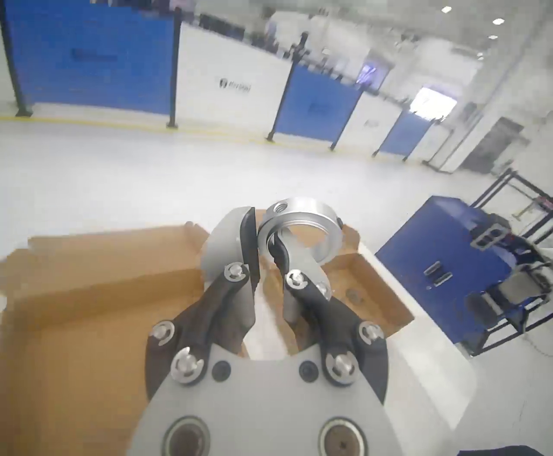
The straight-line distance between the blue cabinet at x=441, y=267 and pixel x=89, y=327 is 143.6 cm.
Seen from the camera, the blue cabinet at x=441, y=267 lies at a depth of 106.5 cm.
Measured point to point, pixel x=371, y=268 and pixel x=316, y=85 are 331.5 cm apart.
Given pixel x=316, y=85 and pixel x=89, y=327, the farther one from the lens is pixel x=316, y=85.
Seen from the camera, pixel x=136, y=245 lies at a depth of 50.0 cm.
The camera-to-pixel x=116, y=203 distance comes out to 150.1 cm.
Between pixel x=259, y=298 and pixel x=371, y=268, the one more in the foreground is pixel x=259, y=298.
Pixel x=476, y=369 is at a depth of 134.9 cm.
